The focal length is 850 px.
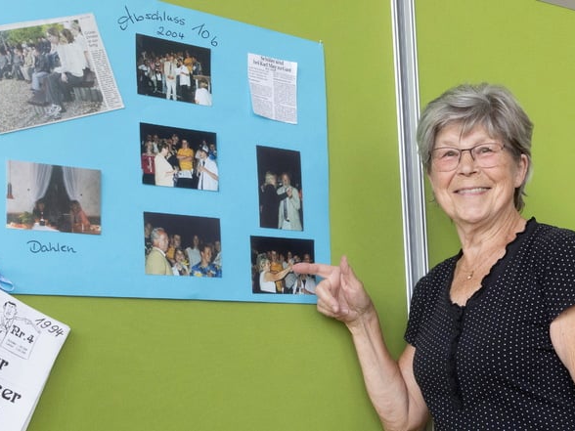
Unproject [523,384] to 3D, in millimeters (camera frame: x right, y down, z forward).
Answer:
(335, 240, 1190)

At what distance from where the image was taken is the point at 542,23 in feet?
5.68

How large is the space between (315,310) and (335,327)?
0.05m

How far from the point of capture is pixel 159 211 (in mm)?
1190

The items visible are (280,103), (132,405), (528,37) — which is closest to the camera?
(132,405)

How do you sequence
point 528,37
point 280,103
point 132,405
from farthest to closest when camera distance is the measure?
point 528,37, point 280,103, point 132,405

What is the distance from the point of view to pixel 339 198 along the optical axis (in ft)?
4.60

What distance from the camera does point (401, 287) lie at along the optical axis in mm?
1473

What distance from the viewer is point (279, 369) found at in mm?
1279

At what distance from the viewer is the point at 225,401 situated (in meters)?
1.21

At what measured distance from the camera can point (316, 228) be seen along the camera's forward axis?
136 centimetres

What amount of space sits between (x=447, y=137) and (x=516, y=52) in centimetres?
43

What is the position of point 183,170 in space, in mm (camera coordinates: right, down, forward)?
(-150, -65, 1220)

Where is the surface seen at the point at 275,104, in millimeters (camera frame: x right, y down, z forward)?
(-19, -178, 1347)

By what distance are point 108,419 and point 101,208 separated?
10.9 inches

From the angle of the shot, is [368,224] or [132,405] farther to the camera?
[368,224]

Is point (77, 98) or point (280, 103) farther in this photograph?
point (280, 103)

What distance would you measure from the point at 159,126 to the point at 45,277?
0.27 meters

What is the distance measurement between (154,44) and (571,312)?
706mm

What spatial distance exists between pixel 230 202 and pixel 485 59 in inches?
26.3

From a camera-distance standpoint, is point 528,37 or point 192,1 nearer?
point 192,1

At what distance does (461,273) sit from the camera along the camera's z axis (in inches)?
54.8

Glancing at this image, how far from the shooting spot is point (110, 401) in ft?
3.65
